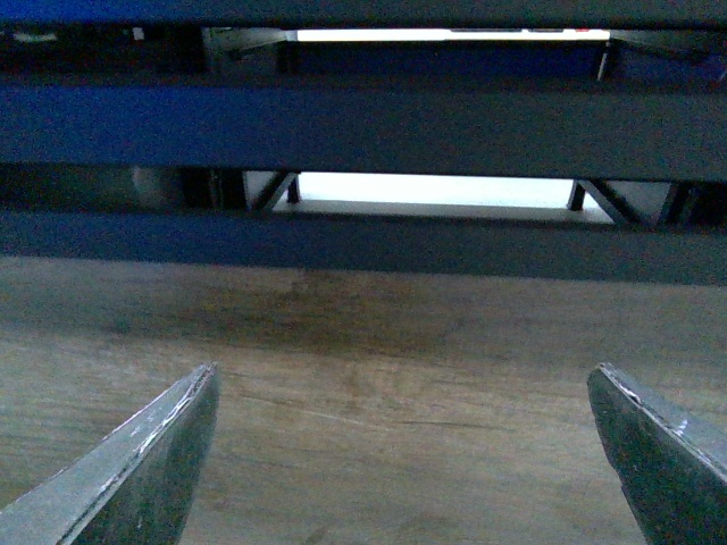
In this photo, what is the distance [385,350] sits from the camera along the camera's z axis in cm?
24.8

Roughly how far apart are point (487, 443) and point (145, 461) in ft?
0.683

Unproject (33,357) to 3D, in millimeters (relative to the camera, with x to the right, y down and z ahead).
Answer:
(-189, 45, 257)

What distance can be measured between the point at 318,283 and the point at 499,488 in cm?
15.0

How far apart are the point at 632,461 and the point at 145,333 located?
24.1cm

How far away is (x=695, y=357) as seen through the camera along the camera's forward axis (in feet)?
0.748

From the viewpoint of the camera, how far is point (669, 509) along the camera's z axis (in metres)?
0.077

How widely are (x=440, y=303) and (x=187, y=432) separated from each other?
0.607 ft

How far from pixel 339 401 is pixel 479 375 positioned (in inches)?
3.06

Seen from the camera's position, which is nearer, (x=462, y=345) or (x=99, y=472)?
(x=99, y=472)

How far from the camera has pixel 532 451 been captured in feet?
0.788

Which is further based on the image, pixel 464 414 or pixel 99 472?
pixel 464 414

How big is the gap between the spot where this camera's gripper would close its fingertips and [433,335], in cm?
15.1

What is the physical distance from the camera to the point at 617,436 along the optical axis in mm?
90

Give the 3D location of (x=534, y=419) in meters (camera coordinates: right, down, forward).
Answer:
(0.090, 0.075, 0.238)

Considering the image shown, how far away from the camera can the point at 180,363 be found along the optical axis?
0.810 feet

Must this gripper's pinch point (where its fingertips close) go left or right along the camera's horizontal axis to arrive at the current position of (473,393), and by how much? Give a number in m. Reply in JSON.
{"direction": "right", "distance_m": 0.051}

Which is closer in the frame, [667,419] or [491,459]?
[667,419]

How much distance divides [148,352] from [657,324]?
275 millimetres

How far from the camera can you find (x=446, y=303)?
0.830 feet

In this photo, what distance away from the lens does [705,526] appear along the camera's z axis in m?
0.070

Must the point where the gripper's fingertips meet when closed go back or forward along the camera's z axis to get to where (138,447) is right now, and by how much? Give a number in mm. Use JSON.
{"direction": "back", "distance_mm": 29}

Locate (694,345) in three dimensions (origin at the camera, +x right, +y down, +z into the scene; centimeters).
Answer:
(17.0, 3.5, 23.0)

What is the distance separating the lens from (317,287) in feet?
0.845

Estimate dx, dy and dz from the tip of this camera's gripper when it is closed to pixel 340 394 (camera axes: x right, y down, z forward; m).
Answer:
(-0.021, 0.041, 0.148)
